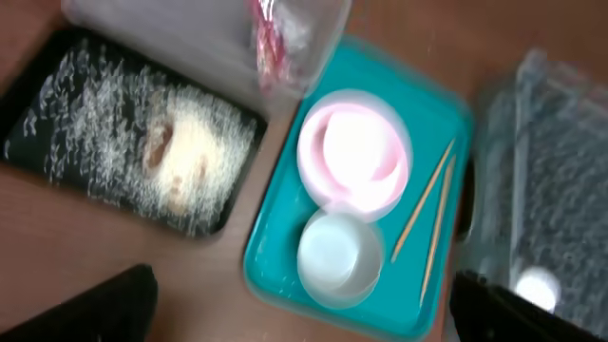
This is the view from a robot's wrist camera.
- What's the camera depth reading for the white cup at [340, 250]?
- 44.3 cm.
- Before the grasp: does the white cup at [340, 250] fit within a 20 cm grip aperture? Answer yes or no.
- Yes.
